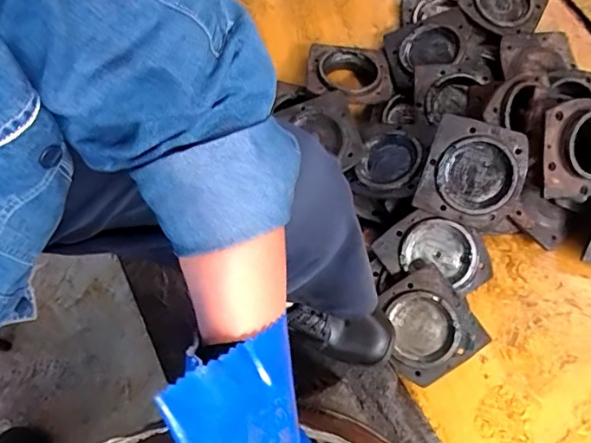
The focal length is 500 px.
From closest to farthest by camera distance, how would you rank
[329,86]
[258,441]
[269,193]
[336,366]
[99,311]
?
[258,441], [269,193], [336,366], [99,311], [329,86]

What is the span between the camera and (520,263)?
2.894 feet

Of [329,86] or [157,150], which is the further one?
[329,86]

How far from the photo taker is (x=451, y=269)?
32.93 inches

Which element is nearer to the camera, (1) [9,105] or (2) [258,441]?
(1) [9,105]

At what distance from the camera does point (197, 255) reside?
12.26 inches

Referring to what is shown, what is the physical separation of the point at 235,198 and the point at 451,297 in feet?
1.943

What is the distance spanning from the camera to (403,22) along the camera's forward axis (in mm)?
1202

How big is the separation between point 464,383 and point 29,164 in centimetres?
73.1

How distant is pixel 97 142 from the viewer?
320 mm

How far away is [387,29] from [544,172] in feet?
1.909

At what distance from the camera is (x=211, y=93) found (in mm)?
292

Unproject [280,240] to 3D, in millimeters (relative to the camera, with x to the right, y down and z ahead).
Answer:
(-10, 13, 331)

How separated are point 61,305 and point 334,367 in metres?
0.508

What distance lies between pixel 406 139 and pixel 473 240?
22.7 cm

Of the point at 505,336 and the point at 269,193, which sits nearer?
the point at 269,193

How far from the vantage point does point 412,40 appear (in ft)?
3.674

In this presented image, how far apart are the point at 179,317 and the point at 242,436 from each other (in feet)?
2.050

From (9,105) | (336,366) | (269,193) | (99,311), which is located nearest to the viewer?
(9,105)

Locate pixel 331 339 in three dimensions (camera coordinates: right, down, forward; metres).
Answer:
(0.056, 0.183, 0.766)

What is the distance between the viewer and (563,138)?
80.7 cm

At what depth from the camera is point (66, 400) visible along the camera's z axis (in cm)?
83.6

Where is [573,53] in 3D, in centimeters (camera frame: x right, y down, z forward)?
(64.0, -38.9, 114.2)
